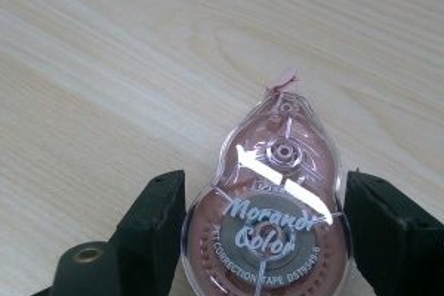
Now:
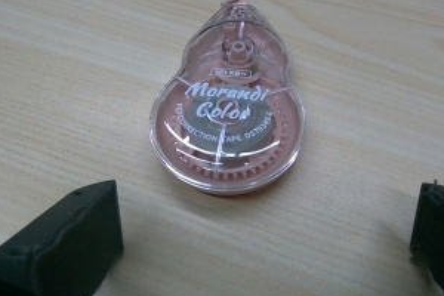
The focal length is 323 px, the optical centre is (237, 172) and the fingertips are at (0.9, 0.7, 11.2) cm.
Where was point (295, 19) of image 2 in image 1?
[380, 130]
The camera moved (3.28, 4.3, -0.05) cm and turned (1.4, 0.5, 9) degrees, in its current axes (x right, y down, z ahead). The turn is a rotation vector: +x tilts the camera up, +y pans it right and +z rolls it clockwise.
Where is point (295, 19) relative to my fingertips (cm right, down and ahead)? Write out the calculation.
In image 1: (380, 130)
Lens distortion: small
Corrected for the turn = (380, 130) rotated by (-1.4, -0.5, -9) degrees = (368, 117)
Disparity in y = 117 - 19 = 98 px
Pixels from centre = 117 - 172 = -55 px
Depth = (focal length × move down - pixels from centre × move ahead) / disparity = (323 × 4.3 - (-55) × (-0.05)) / 98 = (1388.9 - 2.75) / 98 = 1386.15 / 98 = 14.1 cm
Right of the camera = (x - centre x) × depth / focal length = (295 - 237) × 14.1 / 323 = 2.5 cm
Down from the camera = (y - centre y) × depth / focal length = (19 - 172) × 14.1 / 323 = -6.7 cm
Offset = (right, down, depth) - fingertips = (2.5, -6.7, 14.1) - (0.9, 0.7, 11.2) = (1.6, -7.4, 2.9) cm
Between the fingers? no
